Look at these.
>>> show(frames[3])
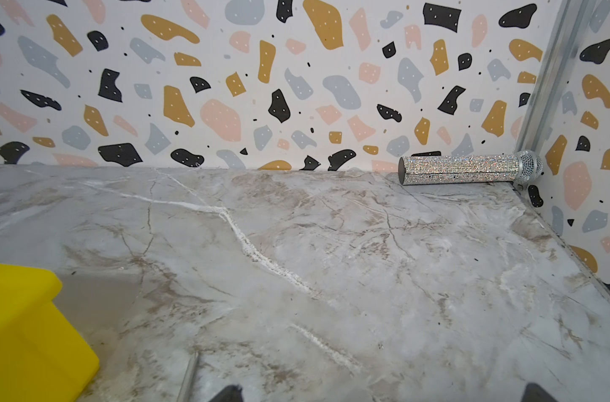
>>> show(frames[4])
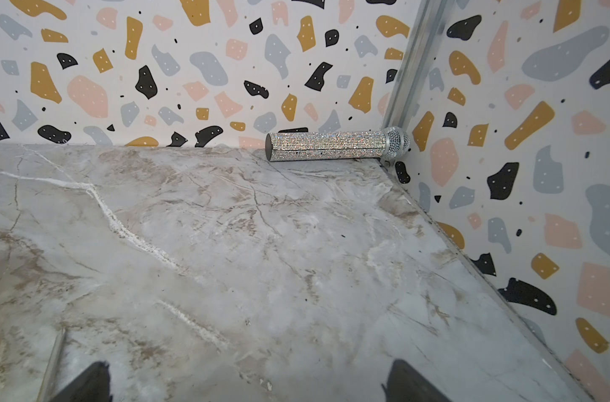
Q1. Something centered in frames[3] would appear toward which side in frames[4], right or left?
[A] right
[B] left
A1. [B]

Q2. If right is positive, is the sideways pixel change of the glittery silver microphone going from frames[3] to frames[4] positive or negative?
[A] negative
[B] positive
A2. [A]

